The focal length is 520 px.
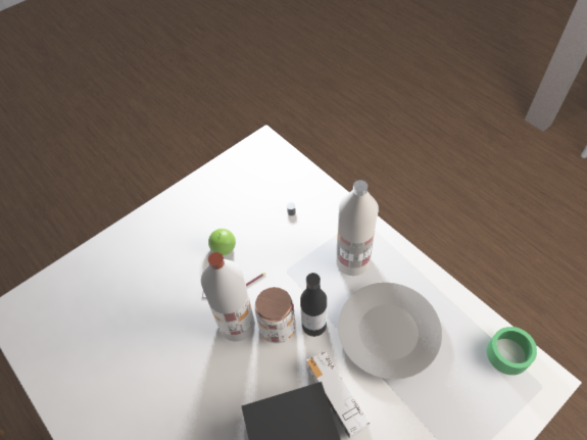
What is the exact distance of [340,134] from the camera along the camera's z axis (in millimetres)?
2733

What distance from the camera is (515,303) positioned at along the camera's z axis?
2.146 meters

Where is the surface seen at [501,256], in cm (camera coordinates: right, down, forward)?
(91.1, 16.1, 227.5)

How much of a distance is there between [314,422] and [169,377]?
0.364 meters

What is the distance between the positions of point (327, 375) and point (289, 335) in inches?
5.11

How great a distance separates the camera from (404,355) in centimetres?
119.2

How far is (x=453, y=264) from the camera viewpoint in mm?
2262

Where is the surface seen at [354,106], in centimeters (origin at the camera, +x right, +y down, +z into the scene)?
(33.4, -61.8, 284.6)

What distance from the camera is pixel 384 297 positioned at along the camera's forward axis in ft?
4.170

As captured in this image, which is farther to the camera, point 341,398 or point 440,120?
point 440,120

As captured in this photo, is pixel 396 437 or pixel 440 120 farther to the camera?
pixel 440 120

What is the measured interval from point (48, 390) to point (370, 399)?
72.8cm

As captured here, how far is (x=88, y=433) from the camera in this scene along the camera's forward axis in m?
1.128

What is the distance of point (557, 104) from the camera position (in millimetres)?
2540

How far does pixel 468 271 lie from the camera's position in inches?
88.26

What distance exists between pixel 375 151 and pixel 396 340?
1.582 metres

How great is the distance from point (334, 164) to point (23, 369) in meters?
1.745

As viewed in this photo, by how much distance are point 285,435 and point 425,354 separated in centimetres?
37.2

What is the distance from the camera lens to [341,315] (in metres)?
1.234

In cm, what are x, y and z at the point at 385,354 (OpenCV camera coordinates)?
(21.1, 31.0, 119.5)
